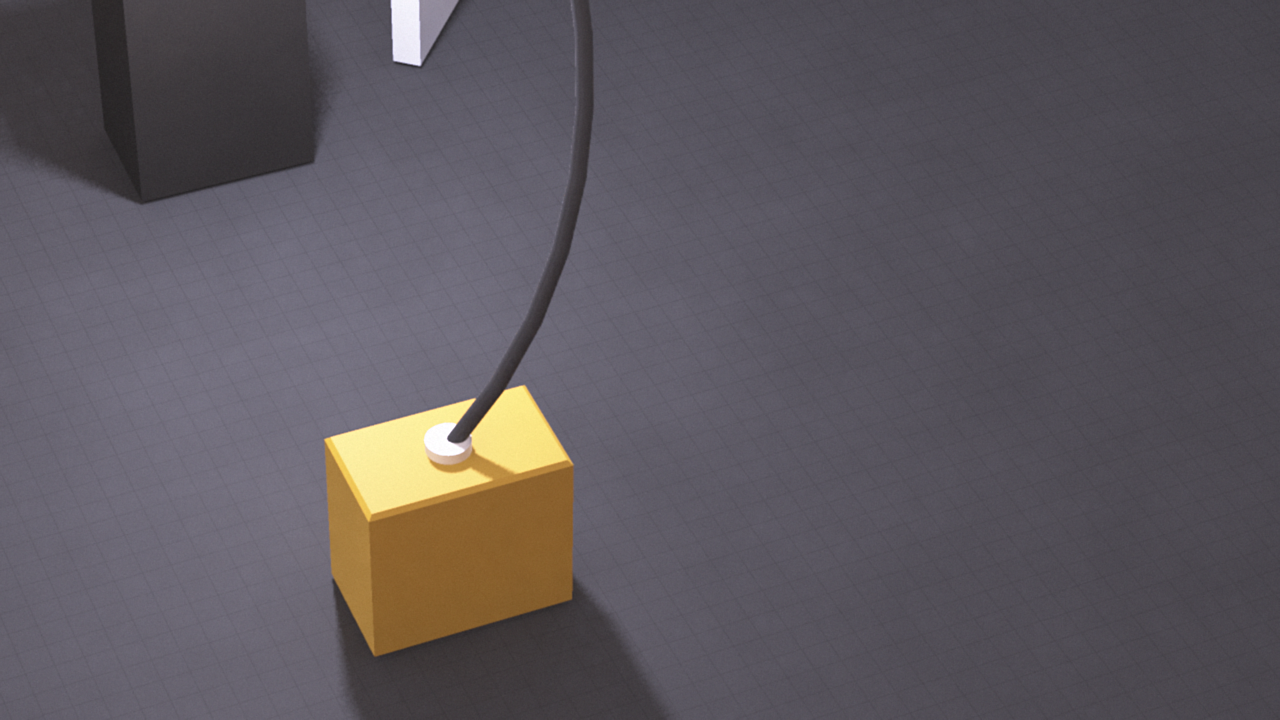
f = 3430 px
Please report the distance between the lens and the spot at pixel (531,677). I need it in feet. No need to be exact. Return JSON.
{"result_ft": 5}
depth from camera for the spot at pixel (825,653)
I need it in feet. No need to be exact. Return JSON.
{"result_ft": 5}
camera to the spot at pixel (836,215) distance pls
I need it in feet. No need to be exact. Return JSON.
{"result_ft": 5}
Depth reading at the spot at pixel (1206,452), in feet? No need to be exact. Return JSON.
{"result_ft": 5}
